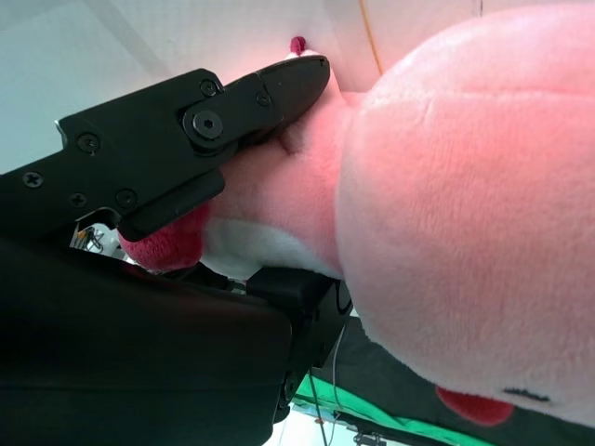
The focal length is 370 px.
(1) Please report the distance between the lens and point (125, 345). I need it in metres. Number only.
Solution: 0.061
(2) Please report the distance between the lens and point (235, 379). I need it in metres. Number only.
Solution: 0.075
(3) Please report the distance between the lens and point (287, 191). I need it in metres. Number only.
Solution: 0.090
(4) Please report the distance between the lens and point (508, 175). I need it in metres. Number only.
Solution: 0.061
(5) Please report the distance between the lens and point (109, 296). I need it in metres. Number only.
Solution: 0.060
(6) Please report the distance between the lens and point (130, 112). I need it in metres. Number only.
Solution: 0.070
